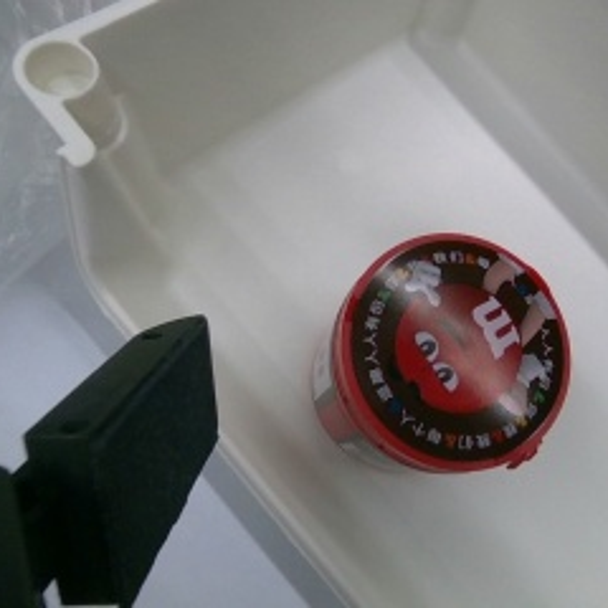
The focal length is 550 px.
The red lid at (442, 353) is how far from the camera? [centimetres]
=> 14.4
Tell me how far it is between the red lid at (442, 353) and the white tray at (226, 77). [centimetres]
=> 12.7
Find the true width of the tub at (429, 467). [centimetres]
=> 6.5
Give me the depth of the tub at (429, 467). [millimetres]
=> 140
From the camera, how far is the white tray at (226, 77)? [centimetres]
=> 19.4
